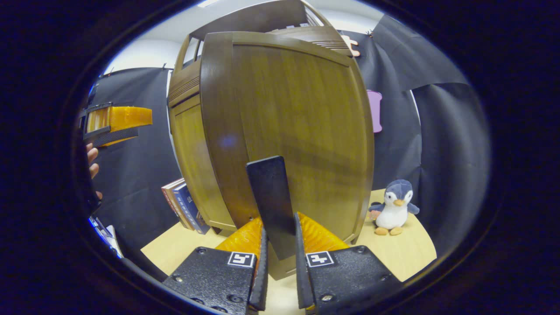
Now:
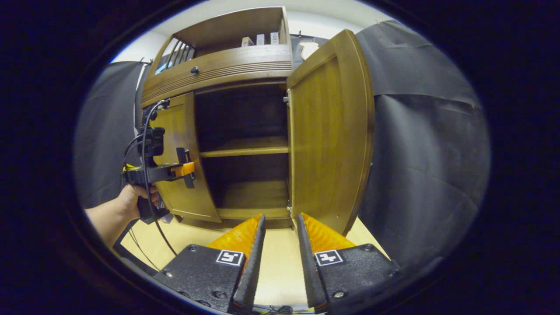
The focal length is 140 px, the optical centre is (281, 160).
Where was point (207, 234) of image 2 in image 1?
hidden
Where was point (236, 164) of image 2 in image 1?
hidden
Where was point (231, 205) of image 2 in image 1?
hidden
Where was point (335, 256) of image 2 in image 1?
on the gripper
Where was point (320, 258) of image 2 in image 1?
on the gripper
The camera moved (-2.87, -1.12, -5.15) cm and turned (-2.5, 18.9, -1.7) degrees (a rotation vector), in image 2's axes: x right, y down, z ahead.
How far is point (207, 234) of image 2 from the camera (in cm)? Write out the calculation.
Match in image 1: hidden, so can't triangulate
Depth ≈ 44.4 cm
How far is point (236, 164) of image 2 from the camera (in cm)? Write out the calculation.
Match in image 1: hidden, so can't triangulate
Depth ≈ 73.5 cm
